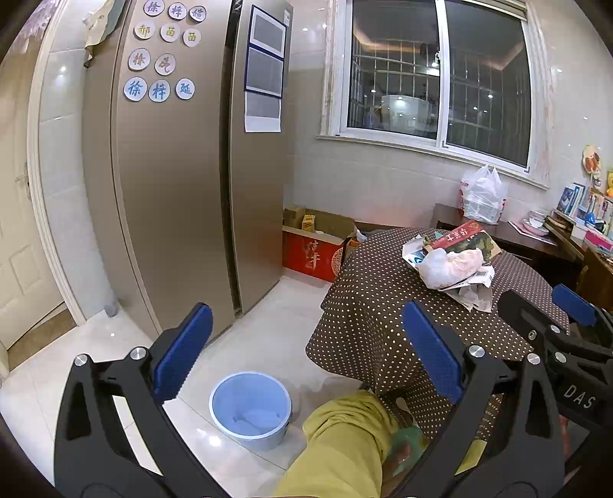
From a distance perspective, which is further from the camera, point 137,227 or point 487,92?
point 487,92

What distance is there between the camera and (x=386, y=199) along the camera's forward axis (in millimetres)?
1441

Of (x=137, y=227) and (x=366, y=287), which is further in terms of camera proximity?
(x=137, y=227)

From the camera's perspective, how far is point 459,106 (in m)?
1.098

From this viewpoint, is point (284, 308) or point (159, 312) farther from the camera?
point (284, 308)

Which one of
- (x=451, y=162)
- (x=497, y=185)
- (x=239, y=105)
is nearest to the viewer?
(x=239, y=105)

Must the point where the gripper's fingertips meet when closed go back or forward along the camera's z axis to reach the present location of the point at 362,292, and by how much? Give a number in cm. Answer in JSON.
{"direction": "forward", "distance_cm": 24.3}

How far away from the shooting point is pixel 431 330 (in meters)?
0.085

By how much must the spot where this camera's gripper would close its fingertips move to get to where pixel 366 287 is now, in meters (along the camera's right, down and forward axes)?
(0.098, 0.050, 0.253)

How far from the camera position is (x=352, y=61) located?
1.331m

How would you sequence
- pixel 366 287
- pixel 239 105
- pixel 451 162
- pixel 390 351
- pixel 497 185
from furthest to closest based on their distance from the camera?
pixel 451 162
pixel 497 185
pixel 239 105
pixel 366 287
pixel 390 351

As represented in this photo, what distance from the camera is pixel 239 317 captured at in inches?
47.23

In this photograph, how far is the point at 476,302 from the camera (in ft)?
1.088

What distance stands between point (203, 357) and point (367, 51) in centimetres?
210.8

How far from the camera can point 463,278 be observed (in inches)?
12.65

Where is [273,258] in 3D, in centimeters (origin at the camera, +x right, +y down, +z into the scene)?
(-20.7, 12.8, 138.8)

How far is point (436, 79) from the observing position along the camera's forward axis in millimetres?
1123

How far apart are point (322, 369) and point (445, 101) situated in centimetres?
165.4

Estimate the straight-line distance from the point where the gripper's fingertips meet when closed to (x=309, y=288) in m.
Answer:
1.409

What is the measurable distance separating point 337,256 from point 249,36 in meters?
1.309

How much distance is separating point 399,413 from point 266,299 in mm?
1112

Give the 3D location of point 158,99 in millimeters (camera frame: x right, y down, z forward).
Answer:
(-446, -410, 513)

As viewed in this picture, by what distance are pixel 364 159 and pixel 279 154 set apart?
56.7cm

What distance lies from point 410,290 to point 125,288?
1.099 metres

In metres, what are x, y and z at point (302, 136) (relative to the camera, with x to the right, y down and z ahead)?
(-0.042, -0.700, 1.544)

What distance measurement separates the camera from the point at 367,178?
1453mm

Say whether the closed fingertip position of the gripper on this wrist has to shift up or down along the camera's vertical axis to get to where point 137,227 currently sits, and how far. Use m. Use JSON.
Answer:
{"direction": "up", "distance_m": 0.063}
